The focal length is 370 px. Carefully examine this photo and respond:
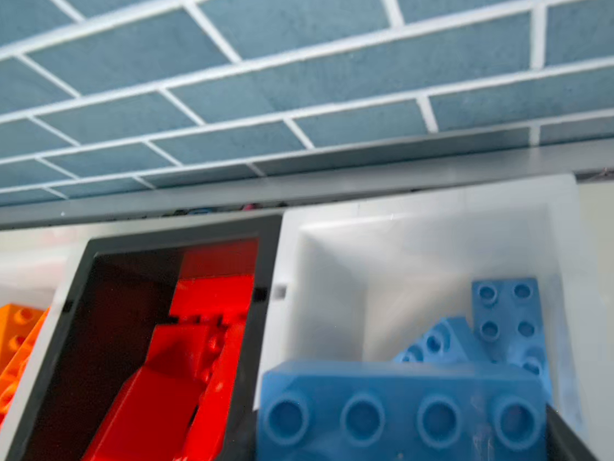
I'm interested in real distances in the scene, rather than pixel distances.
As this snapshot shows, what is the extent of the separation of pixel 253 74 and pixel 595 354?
20.7 centimetres

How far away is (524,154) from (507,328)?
12.7 cm

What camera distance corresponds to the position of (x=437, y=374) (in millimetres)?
69

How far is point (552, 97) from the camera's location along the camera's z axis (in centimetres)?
18.8

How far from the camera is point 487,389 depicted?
6.6 centimetres

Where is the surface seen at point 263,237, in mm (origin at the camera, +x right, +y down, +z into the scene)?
(-18, 3, 179)

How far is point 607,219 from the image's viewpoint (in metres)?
0.174

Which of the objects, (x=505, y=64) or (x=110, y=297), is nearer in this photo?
(x=505, y=64)

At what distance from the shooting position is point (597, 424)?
94 millimetres

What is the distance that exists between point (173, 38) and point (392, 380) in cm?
20.2

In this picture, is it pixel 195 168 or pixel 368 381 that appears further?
pixel 195 168

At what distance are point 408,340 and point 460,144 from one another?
0.130 metres

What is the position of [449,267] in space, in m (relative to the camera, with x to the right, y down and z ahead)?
(0.073, 0.018, 0.179)

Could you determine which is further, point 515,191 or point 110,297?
point 110,297

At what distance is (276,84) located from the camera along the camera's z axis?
22.3 centimetres

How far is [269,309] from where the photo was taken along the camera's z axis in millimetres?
162

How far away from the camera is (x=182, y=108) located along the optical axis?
0.868 feet
